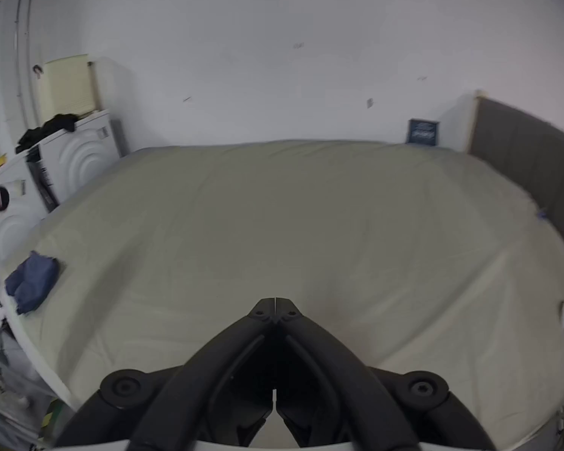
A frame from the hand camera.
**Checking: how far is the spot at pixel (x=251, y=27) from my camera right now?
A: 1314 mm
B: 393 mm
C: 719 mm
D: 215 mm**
C: 719 mm

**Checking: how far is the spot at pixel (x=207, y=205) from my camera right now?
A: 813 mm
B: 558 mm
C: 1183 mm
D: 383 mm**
B: 558 mm

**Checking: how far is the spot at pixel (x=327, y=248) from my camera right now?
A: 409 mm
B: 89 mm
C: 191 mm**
A: 409 mm

